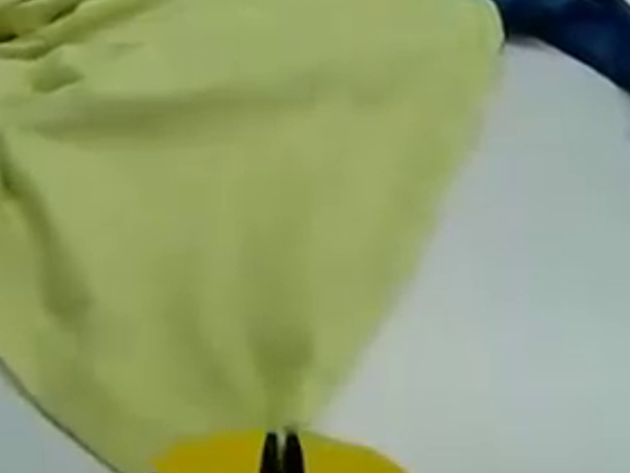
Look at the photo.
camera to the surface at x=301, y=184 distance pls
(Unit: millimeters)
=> Around 165 mm.
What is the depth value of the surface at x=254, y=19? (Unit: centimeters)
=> Its depth is about 23.1 cm.
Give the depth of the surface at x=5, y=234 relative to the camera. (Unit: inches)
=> Estimated at 5.6 in.
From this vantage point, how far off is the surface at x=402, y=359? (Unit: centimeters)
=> It's roughly 13.3 cm from the lens.
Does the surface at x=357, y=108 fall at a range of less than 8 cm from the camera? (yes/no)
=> no
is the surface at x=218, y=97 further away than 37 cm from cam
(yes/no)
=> no
